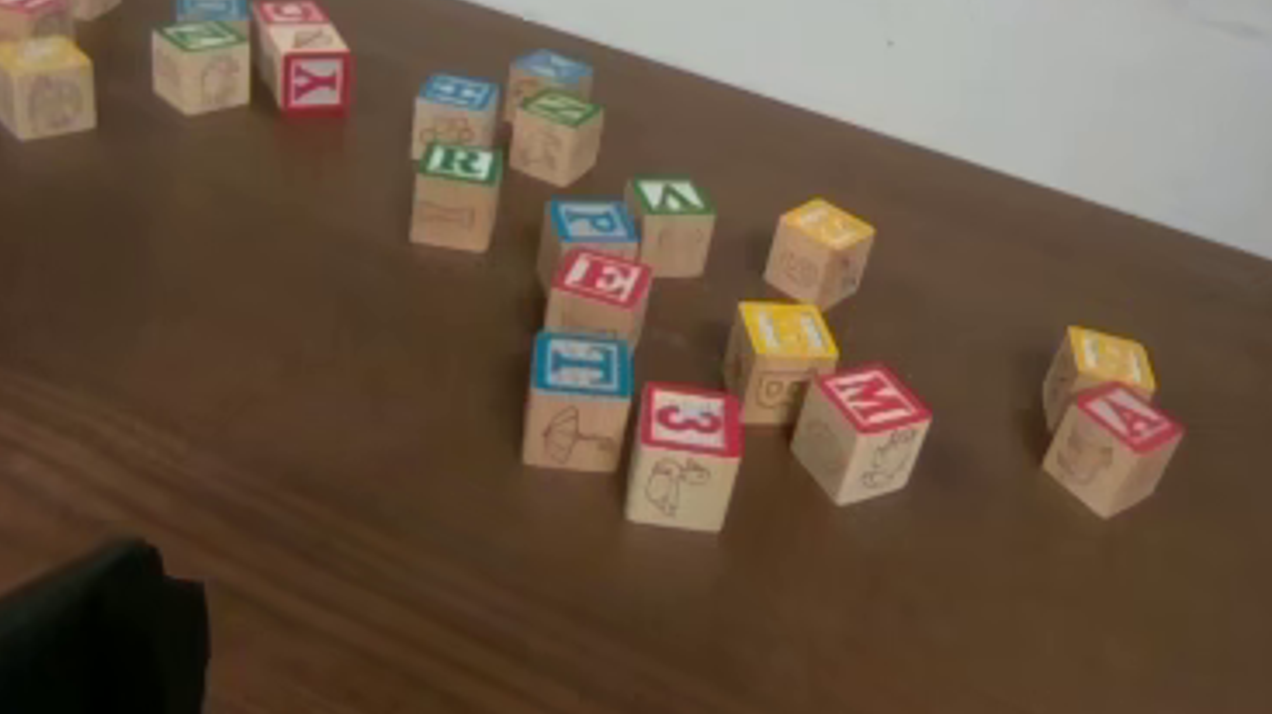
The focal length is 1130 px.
Prompt: How wide must the gripper open to fit around the block @ (x=687, y=455)? Answer in a sentence.
Response: Edge to edge, the block @ (x=687, y=455) spans 30 mm.

Prompt: Could you estimate how far the block @ (x=687, y=455) is from the camera? Answer in a sentence.
Response: Along the camera's viewing axis, the block @ (x=687, y=455) is 328 mm out.

